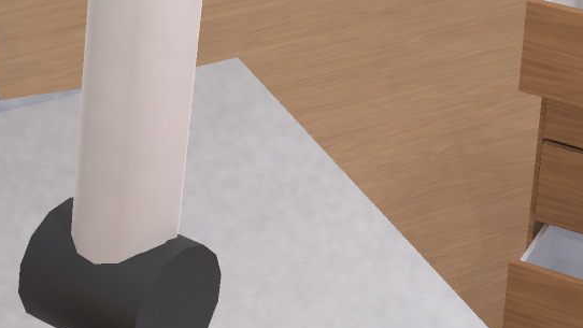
<question>Taking the spot at pixel 51,319 as the closer one, how much farther is the spot at pixel 458,314 (meters)?</question>
<answer>The gap is 0.21 meters.</answer>
<question>For the spot at pixel 497,273 and the spot at pixel 203,222, how much farther from the camera is the first (meters)?</question>
<answer>Approximately 1.21 meters.</answer>
<question>What's the camera's distance to the spot at pixel 40,290 (meters)?</question>
<answer>The camera is 1.18 meters from the spot at pixel 40,290.</answer>
<question>How much distance separates the camera from the spot at pixel 182,18 (meters)?</question>
<answer>It's 1.09 meters away.</answer>
